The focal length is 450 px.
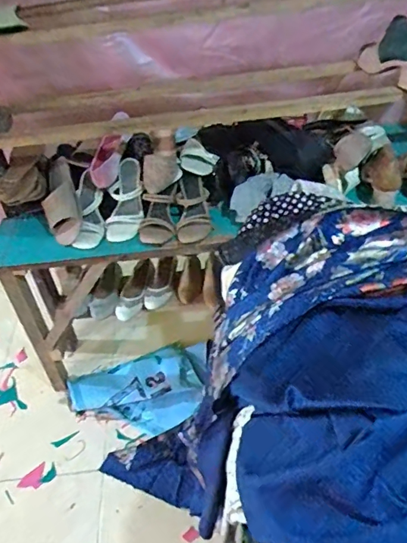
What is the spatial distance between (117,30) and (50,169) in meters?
0.383

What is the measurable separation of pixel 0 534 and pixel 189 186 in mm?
1068

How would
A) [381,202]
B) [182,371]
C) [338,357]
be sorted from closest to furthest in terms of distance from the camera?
[338,357]
[381,202]
[182,371]

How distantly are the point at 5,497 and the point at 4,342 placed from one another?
575 millimetres

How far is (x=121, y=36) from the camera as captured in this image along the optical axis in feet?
3.513

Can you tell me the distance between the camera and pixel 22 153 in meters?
1.179

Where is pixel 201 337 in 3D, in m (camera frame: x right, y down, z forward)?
(-0.009, 0.256, 1.748)

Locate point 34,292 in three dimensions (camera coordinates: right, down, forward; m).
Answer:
(-0.448, 0.057, 1.197)

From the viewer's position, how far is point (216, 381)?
3.039 ft

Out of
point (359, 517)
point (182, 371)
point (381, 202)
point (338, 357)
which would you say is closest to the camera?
point (359, 517)

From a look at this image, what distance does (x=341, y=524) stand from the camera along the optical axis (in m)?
0.551

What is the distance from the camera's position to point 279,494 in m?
0.582

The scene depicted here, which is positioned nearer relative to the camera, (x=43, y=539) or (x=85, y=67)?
(x=85, y=67)

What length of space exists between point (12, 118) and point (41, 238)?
305mm

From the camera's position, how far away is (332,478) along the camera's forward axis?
1.827 feet

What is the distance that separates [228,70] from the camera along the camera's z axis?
118.5 cm

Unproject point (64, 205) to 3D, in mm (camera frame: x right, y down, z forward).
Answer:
(-337, -158, 1101)

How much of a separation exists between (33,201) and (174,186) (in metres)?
0.354

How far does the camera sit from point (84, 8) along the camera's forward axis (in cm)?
99.4

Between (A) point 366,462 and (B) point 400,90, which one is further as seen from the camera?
(B) point 400,90

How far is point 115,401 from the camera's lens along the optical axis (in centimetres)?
142.3

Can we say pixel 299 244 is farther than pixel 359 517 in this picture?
Yes

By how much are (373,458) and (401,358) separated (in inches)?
5.99
